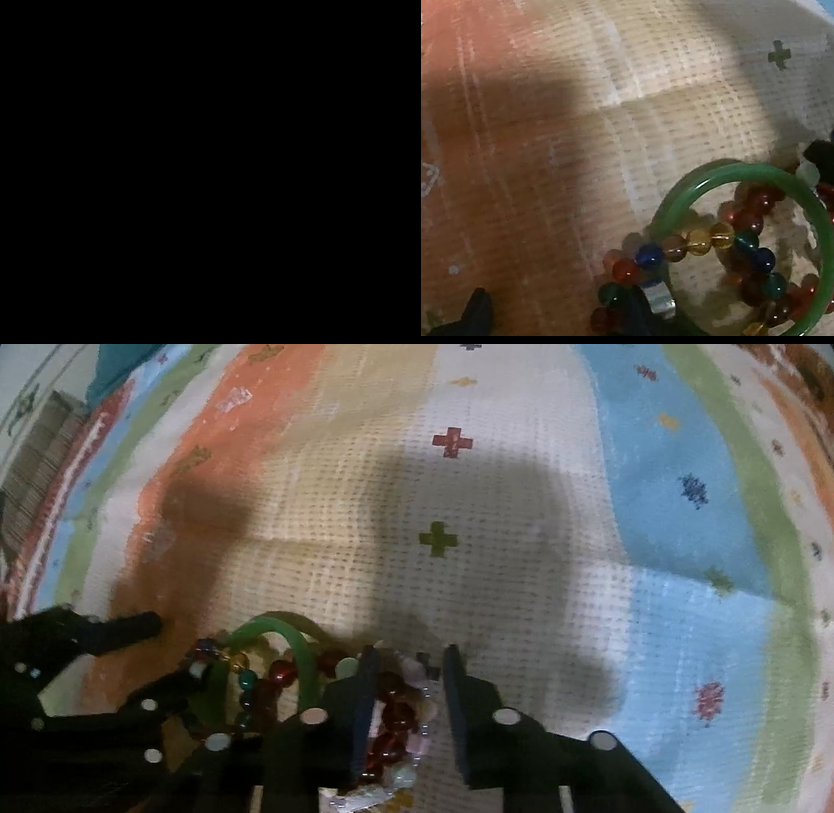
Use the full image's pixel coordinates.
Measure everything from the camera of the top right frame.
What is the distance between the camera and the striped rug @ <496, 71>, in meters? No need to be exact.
0.14

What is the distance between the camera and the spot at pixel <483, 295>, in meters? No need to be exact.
0.10

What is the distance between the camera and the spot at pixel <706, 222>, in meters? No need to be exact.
0.13

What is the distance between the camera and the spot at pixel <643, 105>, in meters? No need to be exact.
0.14

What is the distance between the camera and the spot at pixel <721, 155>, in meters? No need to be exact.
0.14

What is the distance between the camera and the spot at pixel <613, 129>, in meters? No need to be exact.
0.13

